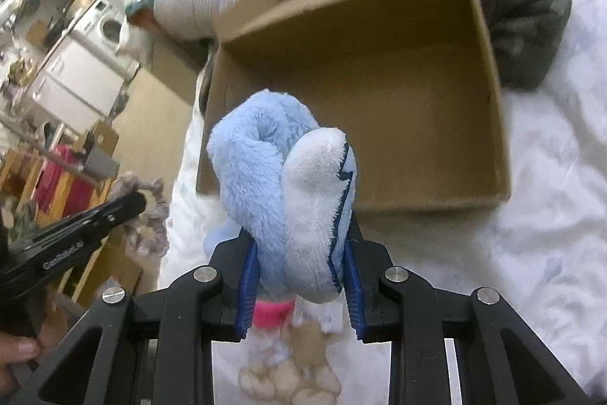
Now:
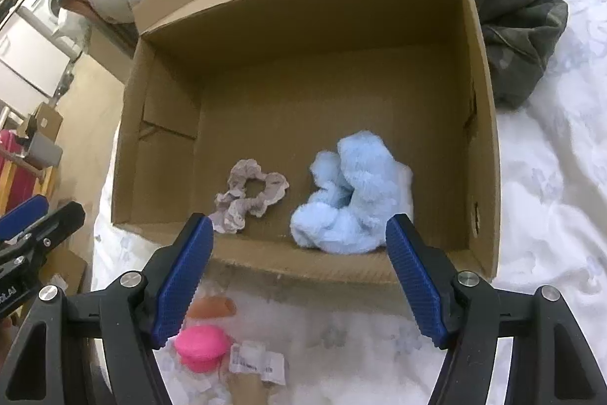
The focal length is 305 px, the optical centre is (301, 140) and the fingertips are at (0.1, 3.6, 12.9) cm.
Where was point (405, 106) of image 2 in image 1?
[440, 92]
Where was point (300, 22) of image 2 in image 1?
[352, 27]
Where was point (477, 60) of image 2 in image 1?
[484, 49]
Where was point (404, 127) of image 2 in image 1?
[440, 110]
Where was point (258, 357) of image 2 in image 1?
[319, 309]
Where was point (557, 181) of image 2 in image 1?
[573, 145]
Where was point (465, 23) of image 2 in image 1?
[474, 20]
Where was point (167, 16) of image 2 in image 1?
[242, 27]
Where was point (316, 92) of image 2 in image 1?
[368, 86]
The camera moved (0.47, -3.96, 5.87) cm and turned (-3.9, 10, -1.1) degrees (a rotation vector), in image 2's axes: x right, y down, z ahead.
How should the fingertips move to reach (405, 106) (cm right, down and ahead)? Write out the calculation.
In image 1: (440, 92)
Lens distortion: too large to triangulate
Estimated depth ≈ 24.4 cm
Right of the camera ≈ 8.7 cm
Down from the camera ≈ -2.9 cm
Offset = (right, down, depth) - fingertips = (8.7, -2.9, 24.4) - (0.1, 3.6, 12.9) = (8.6, -6.5, 11.5) cm
Would closing now pinch that exact spot? no
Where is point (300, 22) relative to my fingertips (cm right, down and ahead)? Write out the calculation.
In image 1: (352, 27)
Lens distortion: too large to triangulate
Estimated depth ≈ 23.4 cm
Right of the camera ≈ -0.1 cm
Down from the camera ≈ -9.6 cm
Offset = (right, down, depth) - fingertips = (-0.1, -9.6, 23.4) - (0.1, 3.6, 12.9) = (-0.2, -13.2, 10.5) cm
Would closing now pinch that exact spot? no
